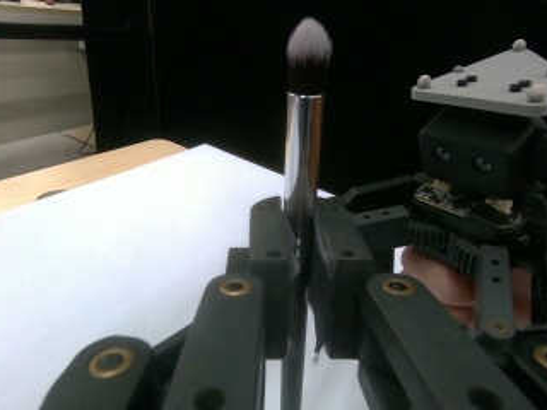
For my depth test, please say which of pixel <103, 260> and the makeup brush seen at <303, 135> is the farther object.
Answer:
Between the makeup brush seen at <303, 135> and pixel <103, 260>, the one that lies farther from the camera is pixel <103, 260>.
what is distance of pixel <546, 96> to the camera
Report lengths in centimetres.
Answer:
From the lens, pixel <546, 96> is about 14.7 centimeters away.
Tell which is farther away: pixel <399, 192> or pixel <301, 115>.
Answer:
Between pixel <301, 115> and pixel <399, 192>, the one that lies farther from the camera is pixel <399, 192>.
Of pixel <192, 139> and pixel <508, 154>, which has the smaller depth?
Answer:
Weighing pixel <192, 139> against pixel <508, 154> for camera distance, the nearer is pixel <508, 154>.
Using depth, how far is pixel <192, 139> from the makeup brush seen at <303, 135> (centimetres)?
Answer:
The Euclidean distance from pixel <192, 139> to the makeup brush seen at <303, 135> measures 135.9 centimeters.
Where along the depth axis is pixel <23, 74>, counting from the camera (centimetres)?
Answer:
From where the picture was taken, pixel <23, 74> is about 137.7 centimeters away.
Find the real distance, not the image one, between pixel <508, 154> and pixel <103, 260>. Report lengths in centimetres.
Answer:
As the crow flies, pixel <508, 154> to pixel <103, 260> is 31.2 centimeters.
